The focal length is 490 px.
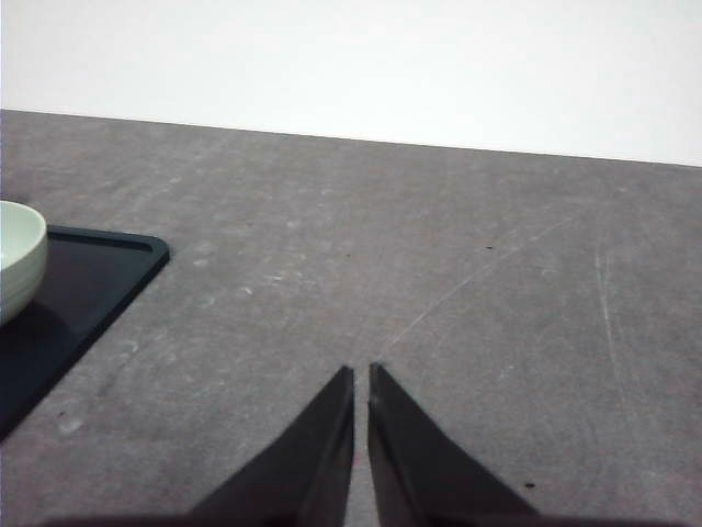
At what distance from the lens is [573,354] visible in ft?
1.10

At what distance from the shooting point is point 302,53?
66.0 cm

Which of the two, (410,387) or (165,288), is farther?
(165,288)

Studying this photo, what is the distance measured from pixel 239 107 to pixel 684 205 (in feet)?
1.91

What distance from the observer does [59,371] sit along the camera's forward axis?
0.961 feet

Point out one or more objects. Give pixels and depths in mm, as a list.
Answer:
- dark tray (104, 276): 382 mm

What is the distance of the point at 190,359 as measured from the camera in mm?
314

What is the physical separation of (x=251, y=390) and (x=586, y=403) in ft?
0.66

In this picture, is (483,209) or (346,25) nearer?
(483,209)

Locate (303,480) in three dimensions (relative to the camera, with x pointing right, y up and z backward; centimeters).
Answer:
(-0.9, -3.3, -7.5)

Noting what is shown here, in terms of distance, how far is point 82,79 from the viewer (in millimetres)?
716

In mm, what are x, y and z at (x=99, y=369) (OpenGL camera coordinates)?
(-158, -65, -302)

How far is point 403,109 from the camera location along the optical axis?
681mm

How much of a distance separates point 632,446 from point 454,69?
51.4 cm

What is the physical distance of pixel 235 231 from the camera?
1.516 ft

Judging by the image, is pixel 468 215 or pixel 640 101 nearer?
pixel 468 215

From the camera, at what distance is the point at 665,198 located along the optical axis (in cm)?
58.4

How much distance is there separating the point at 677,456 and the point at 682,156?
0.54m
